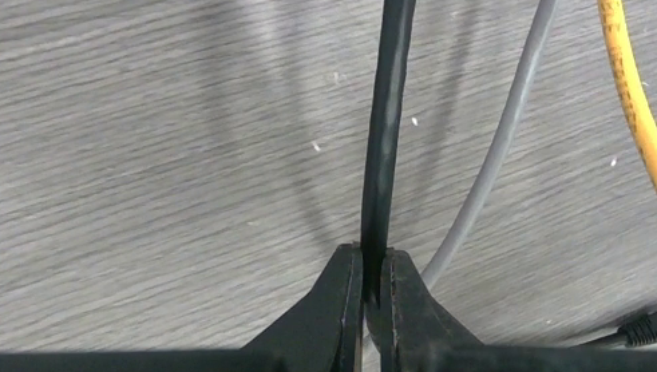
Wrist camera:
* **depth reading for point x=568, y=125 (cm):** 21.4
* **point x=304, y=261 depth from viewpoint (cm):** 20.3
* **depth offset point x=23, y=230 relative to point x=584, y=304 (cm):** -8.6
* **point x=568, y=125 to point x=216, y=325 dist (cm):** 14.9
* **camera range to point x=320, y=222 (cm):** 19.9
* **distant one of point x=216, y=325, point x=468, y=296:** point x=468, y=296
